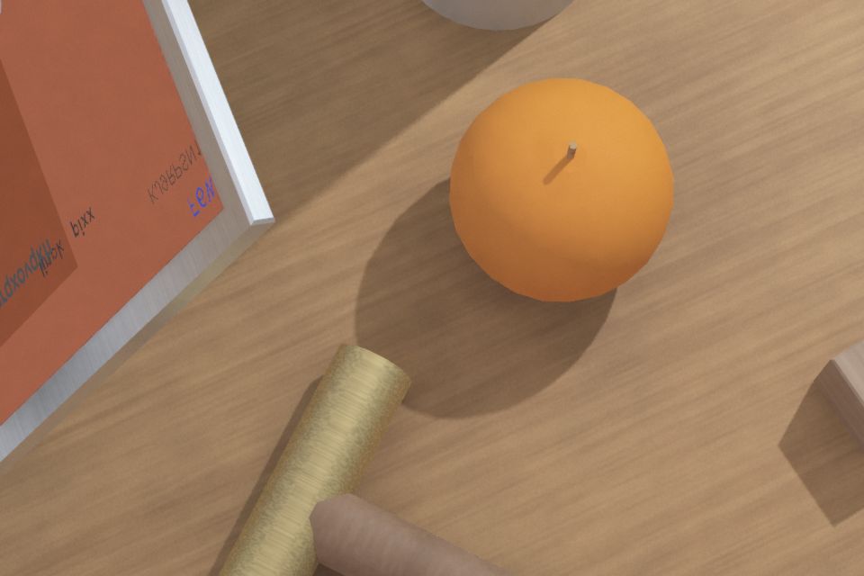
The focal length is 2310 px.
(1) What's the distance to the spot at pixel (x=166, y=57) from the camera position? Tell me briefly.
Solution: Maybe 61.1cm.
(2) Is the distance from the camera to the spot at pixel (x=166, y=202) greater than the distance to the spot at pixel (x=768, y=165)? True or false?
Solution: False.
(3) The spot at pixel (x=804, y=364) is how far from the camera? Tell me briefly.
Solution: 78.4cm, roughly.
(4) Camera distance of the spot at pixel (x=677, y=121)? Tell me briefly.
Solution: About 80.7cm.
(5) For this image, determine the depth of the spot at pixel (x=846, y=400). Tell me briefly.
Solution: It's roughly 76.1cm from the lens.
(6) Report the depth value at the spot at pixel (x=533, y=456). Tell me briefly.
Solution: The depth is 77.2cm.
